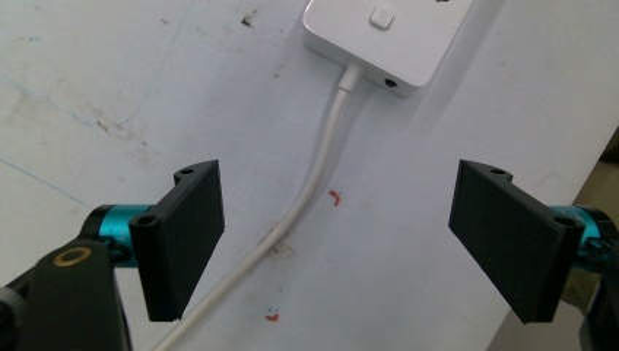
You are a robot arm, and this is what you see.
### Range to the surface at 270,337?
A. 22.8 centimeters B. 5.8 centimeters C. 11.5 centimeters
A

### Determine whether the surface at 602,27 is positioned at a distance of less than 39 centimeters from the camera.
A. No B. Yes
B

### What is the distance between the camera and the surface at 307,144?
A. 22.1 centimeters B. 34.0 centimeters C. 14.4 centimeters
A

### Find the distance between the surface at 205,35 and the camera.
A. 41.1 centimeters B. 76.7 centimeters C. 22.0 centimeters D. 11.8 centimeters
C

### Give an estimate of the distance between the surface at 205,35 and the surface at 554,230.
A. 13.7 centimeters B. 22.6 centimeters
B

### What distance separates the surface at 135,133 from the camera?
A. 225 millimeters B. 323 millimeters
A

